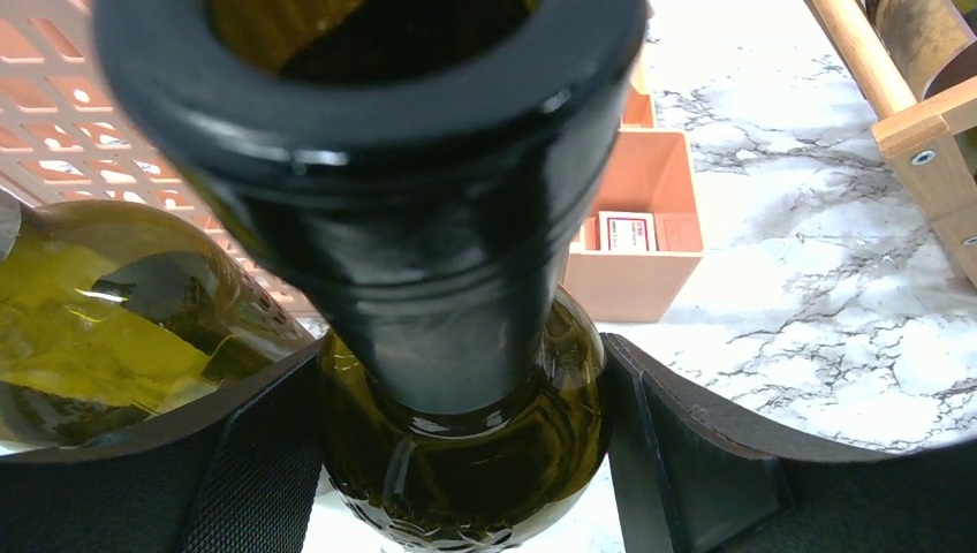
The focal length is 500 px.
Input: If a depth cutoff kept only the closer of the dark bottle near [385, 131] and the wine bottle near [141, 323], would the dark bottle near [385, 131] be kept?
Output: yes
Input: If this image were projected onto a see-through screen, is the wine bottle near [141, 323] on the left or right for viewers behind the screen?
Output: right
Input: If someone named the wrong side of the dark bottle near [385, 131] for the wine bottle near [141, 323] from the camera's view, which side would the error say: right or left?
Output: right
